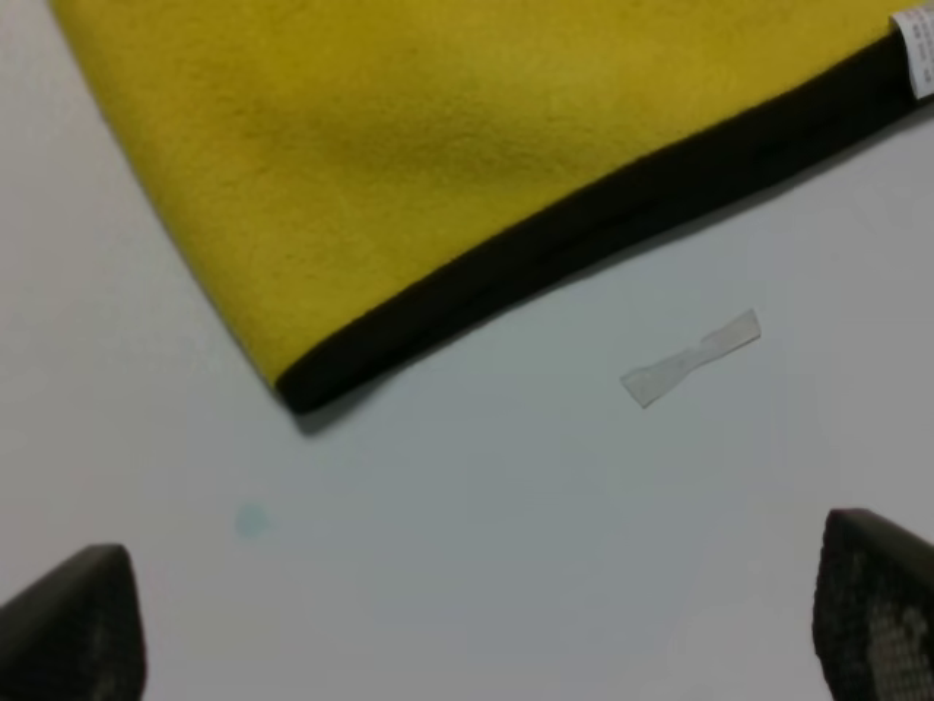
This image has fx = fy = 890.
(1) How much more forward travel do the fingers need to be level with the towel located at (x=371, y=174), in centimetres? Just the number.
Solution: 11.7
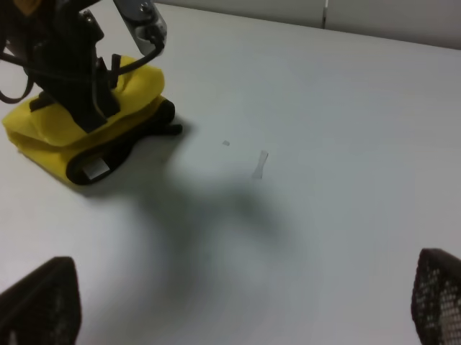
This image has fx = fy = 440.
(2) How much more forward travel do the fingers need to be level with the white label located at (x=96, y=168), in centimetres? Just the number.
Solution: 33.0
